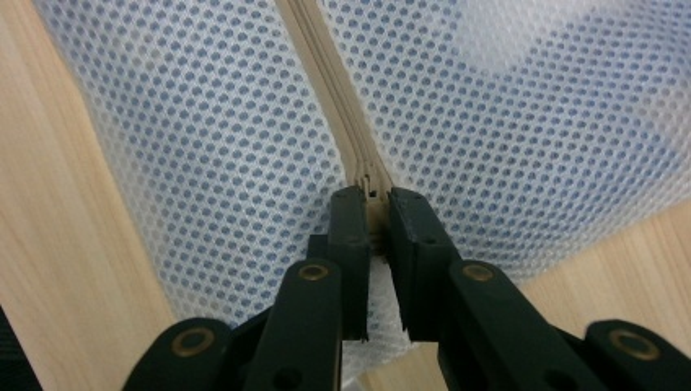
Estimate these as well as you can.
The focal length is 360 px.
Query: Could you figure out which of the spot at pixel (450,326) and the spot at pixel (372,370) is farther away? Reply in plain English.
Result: That's the spot at pixel (372,370).
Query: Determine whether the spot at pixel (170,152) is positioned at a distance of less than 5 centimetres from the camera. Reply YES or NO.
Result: NO.
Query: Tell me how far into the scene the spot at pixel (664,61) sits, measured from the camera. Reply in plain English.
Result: It's roughly 12.9 centimetres from the lens.
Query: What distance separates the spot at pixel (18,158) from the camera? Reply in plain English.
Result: Roughly 12.7 centimetres.
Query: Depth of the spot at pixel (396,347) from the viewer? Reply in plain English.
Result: Looks like 10.9 centimetres.
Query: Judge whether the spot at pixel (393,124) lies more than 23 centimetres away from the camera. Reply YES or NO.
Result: NO.
